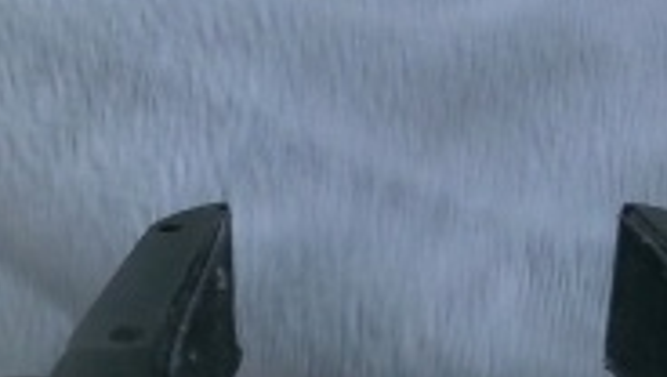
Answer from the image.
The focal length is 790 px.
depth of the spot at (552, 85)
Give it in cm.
Around 17.2 cm.
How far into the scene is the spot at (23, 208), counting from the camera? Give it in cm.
Roughly 16.2 cm.
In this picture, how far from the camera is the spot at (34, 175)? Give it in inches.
The camera is 6.4 in from the spot at (34, 175).
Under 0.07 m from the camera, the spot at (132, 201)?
No.
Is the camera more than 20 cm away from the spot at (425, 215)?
No.
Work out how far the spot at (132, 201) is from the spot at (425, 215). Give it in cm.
roughly 5.9 cm
